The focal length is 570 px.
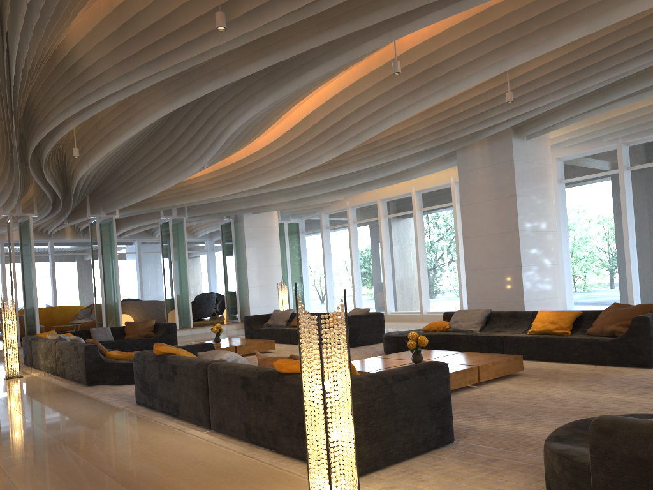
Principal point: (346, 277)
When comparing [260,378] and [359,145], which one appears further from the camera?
[359,145]

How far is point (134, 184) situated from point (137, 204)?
2.10m

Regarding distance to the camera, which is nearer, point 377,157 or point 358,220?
point 377,157

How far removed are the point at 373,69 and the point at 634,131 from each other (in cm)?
593

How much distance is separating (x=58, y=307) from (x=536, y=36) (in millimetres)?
16796

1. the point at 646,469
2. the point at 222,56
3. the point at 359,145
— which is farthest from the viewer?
the point at 359,145

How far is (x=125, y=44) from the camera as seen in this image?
5.86 meters

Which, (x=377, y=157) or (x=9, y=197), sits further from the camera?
(x=9, y=197)

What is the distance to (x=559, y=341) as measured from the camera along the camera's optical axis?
6.90 metres

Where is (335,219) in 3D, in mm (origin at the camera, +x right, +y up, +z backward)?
(-332, 1875, -18134)

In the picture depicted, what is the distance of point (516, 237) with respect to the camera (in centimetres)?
999

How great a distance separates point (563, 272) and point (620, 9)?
23.8ft

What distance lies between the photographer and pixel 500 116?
878cm

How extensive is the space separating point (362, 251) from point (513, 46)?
11.1 meters

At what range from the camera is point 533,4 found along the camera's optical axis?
5.76 meters

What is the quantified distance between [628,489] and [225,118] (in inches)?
296

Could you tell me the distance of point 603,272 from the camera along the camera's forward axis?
11511 millimetres

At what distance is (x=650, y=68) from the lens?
737 centimetres

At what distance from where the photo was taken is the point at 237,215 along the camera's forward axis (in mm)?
17637

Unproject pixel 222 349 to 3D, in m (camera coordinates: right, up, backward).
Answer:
(-2.11, -1.22, -9.63)

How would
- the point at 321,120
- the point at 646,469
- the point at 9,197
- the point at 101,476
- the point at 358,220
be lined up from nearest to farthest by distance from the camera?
the point at 646,469
the point at 101,476
the point at 321,120
the point at 9,197
the point at 358,220

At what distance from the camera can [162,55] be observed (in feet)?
19.1

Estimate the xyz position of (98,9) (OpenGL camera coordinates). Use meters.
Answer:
(-2.44, 2.64, -5.57)
